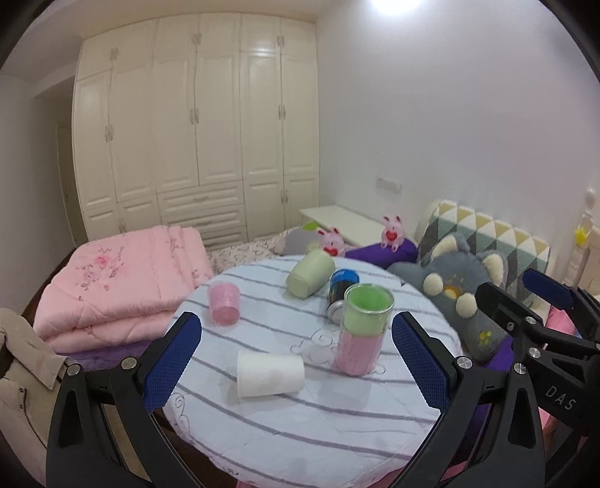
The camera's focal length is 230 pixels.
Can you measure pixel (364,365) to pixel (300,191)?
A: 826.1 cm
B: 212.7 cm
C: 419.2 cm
B
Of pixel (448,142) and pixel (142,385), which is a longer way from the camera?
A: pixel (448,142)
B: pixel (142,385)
A
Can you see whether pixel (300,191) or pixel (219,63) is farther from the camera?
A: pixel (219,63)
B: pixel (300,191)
B
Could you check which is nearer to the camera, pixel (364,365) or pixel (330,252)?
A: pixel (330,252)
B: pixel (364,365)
B
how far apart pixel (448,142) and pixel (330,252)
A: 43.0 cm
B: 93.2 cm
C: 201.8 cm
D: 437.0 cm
B
